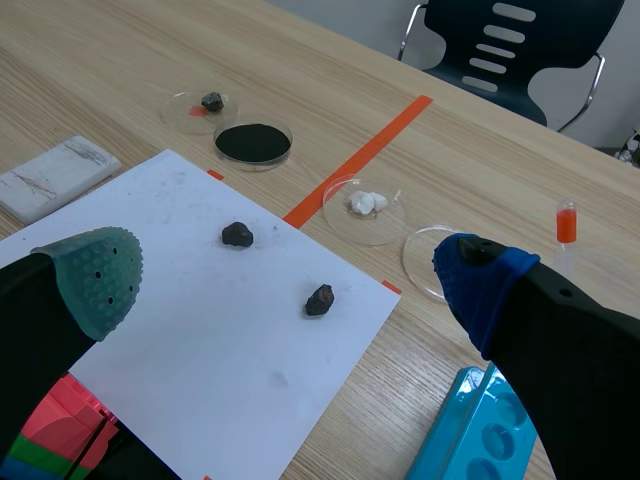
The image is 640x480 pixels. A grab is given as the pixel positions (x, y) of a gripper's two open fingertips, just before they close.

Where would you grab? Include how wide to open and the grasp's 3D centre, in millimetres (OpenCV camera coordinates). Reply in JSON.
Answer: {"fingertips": [[231, 254], [245, 221]], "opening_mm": 41, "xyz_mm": [-82, -1, 365]}

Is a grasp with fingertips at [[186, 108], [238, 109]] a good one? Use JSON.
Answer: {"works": true}

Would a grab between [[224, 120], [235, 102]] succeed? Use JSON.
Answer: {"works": false, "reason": "misses"}

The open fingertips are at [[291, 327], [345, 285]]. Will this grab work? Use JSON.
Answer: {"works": true}

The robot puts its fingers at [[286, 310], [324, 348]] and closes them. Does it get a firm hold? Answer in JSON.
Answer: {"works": false, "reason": "misses"}

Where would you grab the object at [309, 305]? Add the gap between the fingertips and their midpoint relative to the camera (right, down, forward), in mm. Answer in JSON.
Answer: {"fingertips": [[304, 290], [335, 321]], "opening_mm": 39, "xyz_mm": [-6, 57, 331]}

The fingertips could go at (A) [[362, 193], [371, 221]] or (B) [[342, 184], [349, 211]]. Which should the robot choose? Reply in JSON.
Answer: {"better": "A", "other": "slips"}

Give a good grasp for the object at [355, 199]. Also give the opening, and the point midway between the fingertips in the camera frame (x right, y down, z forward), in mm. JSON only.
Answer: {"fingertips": [[362, 184], [371, 233]], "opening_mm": 69, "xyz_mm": [42, -32, 411]}

